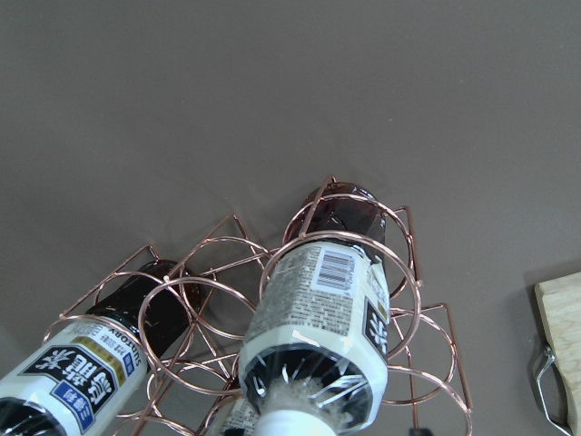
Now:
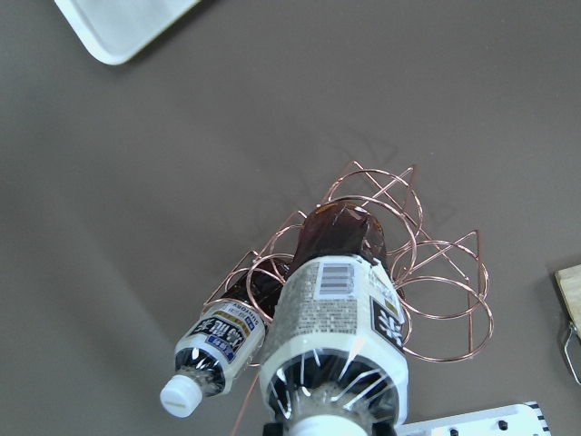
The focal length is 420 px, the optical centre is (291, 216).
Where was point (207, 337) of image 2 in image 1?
[55, 385]
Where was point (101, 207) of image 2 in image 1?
out of view
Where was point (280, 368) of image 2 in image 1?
moved
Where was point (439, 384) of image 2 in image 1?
[388, 420]
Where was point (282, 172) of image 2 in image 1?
[194, 146]
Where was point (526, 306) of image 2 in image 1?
[495, 327]
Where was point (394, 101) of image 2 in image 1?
[345, 54]
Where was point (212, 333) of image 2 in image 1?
[66, 378]
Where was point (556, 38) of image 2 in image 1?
out of view
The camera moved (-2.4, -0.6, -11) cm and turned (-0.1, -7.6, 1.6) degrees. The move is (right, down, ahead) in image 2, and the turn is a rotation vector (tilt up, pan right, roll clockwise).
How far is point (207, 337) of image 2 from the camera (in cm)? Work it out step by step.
In image 1: (55, 385)
Lens distortion: small
Corrected for the turn = (55, 385) rotated by (0.1, 7.6, -1.6) degrees = (128, 379)
Parallax in x = 128 - 207 = -79 px
Pixels from centre = 128 - 291 = -163 px
Depth = (focal length * move right - pixels from centre * move ahead) / parallax = (420 * (-2.4) - (-163) * (-11)) / (-79) = (-1008 - 1793) / (-79) = -2801 / (-79) = 35.5 cm
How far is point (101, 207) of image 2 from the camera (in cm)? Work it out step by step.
In image 1: out of view, so can't triangulate
Depth ~ 52.1 cm
